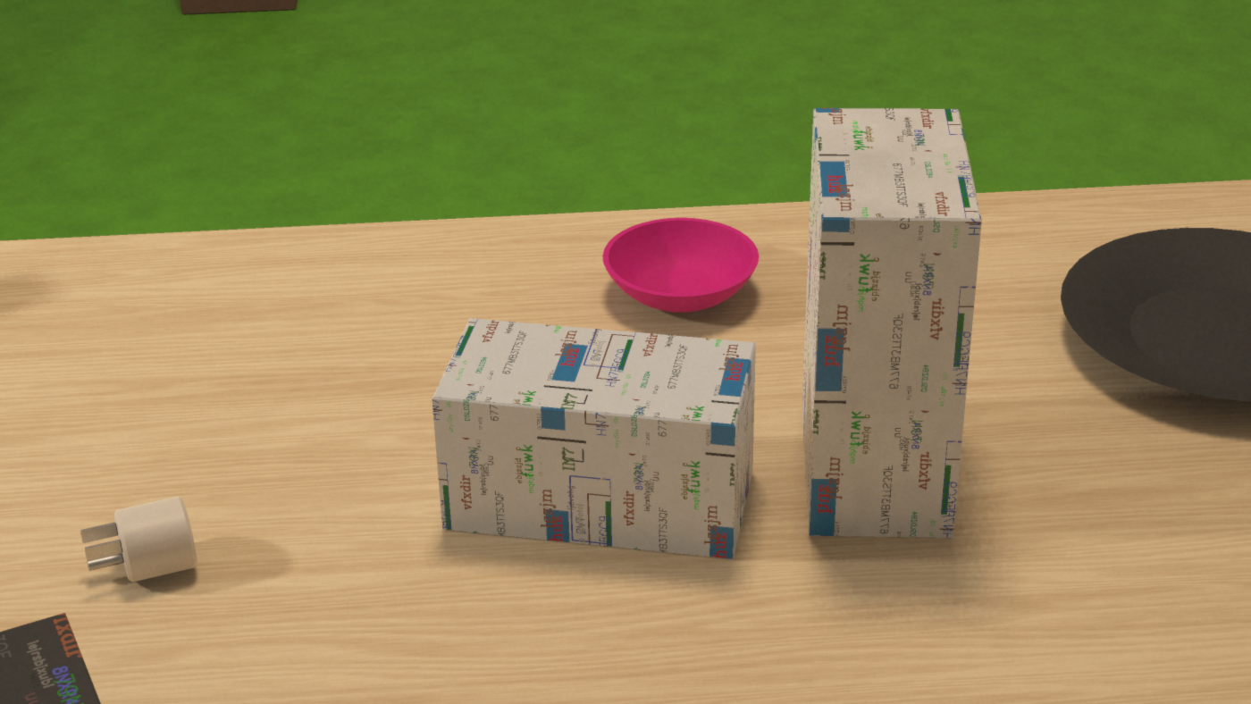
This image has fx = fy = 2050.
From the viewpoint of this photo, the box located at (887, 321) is 83.4 centimetres away.
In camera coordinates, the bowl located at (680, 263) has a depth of 108.6 centimetres.
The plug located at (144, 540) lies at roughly 86.2 centimetres from the camera.
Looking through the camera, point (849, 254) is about 81.7 centimetres away.
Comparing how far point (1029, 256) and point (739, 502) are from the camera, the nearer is point (739, 502).
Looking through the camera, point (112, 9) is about 349.1 centimetres away.
